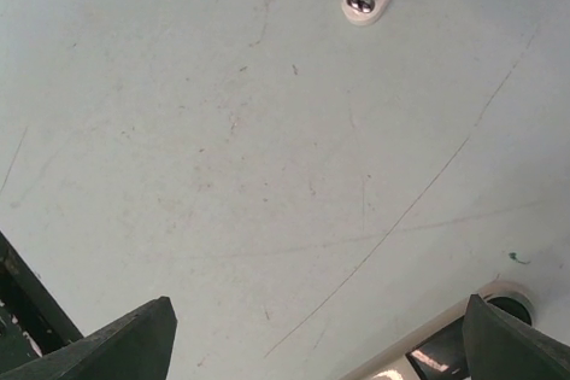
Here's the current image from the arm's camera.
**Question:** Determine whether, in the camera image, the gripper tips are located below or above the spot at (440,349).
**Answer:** Above.

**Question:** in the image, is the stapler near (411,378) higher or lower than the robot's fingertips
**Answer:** Lower.

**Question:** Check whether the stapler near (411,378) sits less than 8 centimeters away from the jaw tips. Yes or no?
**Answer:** No.

